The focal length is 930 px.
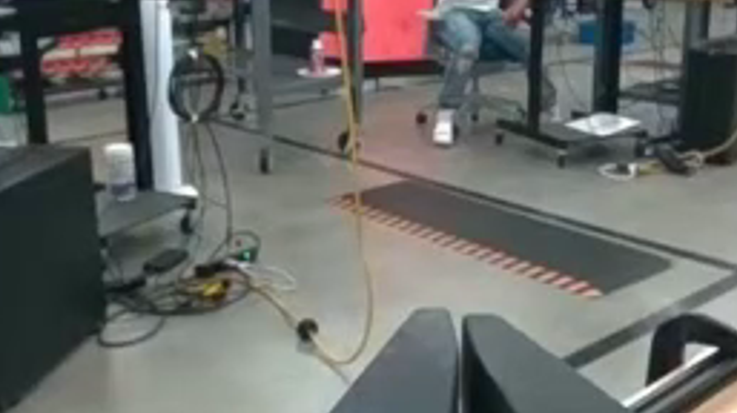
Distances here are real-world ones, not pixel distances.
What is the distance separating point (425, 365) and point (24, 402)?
2631 millimetres

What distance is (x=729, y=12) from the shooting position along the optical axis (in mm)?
5249

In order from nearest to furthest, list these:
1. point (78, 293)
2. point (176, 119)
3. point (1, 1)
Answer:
point (78, 293) → point (1, 1) → point (176, 119)

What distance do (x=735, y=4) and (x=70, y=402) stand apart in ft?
12.951

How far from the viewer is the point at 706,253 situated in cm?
349.5

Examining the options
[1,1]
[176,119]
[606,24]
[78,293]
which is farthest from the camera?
[606,24]

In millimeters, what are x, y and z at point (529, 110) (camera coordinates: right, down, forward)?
(851, -508, 4918)

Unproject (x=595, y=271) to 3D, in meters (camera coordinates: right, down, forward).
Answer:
(0.815, 0.232, 3.345)

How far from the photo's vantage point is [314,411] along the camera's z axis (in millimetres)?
2458

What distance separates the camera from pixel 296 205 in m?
4.072

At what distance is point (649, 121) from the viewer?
4.821 meters

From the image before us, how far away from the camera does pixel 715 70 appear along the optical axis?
4473mm

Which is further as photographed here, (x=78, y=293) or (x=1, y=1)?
(x=1, y=1)

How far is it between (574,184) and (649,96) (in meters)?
1.125

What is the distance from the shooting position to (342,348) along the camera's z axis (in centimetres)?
280.6

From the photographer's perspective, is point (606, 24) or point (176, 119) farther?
point (606, 24)

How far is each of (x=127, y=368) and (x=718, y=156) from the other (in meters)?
3.198

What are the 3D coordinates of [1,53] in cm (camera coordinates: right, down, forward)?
(-129.6, -54.1, 327.0)

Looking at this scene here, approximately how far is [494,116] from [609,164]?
81.2 centimetres

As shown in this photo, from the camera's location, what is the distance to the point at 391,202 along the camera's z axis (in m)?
4.117

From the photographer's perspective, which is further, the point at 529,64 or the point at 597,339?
the point at 529,64

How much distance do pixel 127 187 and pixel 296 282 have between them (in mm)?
861

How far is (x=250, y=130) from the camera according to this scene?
5.243 m
